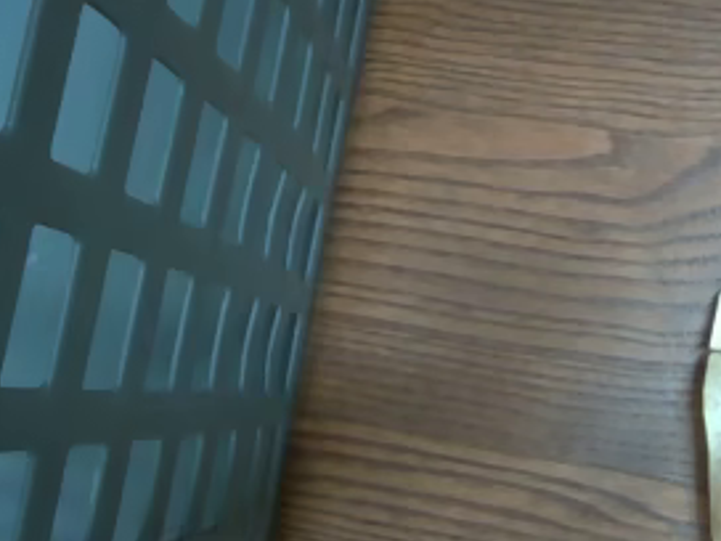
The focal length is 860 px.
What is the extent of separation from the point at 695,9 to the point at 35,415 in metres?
0.266

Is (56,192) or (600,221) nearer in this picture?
(56,192)

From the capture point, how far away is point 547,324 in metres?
0.306

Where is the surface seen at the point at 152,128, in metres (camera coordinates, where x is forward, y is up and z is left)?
(0.171, 0.026, 0.038)

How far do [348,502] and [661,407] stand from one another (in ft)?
0.392

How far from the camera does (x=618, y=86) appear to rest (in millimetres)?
312

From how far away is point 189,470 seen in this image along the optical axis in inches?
8.60

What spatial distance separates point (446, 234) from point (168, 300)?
15.2cm

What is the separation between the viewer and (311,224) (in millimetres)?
292

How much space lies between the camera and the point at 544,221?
1.025 ft

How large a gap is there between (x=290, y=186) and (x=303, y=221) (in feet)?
0.076

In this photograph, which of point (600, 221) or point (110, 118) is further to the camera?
point (600, 221)

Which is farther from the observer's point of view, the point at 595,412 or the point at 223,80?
the point at 595,412

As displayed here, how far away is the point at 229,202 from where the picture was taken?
0.215 m

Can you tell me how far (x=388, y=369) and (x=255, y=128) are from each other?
0.127m

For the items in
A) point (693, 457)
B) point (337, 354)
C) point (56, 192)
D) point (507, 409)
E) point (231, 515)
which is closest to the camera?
point (56, 192)

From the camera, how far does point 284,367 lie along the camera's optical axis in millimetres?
291

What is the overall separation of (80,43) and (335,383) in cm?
20.0

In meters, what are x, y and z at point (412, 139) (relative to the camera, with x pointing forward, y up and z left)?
(0.333, 0.049, -0.021)

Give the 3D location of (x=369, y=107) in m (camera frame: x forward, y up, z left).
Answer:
(0.340, 0.062, -0.005)

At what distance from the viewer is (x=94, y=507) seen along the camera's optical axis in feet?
0.564

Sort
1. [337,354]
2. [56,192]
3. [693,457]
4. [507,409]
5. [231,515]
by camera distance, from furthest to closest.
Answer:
[337,354] > [507,409] > [693,457] > [231,515] > [56,192]

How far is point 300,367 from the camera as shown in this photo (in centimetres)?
31.8
